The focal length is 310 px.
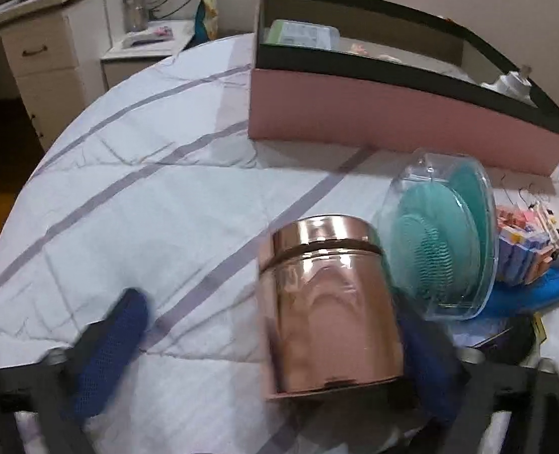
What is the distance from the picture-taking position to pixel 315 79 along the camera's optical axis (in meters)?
0.146

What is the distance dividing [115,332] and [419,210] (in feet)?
0.370

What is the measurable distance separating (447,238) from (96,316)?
0.130 meters

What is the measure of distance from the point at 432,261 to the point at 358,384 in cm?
5.4

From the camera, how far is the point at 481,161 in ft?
0.622

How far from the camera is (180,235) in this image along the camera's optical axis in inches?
4.94

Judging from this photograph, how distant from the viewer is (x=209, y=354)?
0.324 ft

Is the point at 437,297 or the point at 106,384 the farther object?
the point at 437,297

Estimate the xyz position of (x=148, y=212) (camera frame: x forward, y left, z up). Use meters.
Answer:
(0.130, 0.058, 0.006)

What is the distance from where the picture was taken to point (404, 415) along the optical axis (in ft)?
0.299

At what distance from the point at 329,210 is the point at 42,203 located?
0.146m

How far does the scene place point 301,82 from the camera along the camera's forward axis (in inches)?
5.78

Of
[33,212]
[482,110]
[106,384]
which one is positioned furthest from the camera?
[482,110]

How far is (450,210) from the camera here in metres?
0.099

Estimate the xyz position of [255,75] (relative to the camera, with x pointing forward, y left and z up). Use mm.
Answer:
(143, 11, 76)

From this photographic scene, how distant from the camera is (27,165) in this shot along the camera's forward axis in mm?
1032

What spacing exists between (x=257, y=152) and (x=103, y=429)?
0.487 feet

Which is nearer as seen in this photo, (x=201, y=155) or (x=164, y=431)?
(x=164, y=431)

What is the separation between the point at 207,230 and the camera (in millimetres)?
129

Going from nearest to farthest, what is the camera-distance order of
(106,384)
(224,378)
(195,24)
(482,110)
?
1. (106,384)
2. (224,378)
3. (482,110)
4. (195,24)

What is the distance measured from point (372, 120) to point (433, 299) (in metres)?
0.108

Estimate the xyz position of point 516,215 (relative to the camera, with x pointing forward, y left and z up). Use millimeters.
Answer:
(126, -123, 3)

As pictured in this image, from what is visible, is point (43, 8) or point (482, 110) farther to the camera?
point (43, 8)
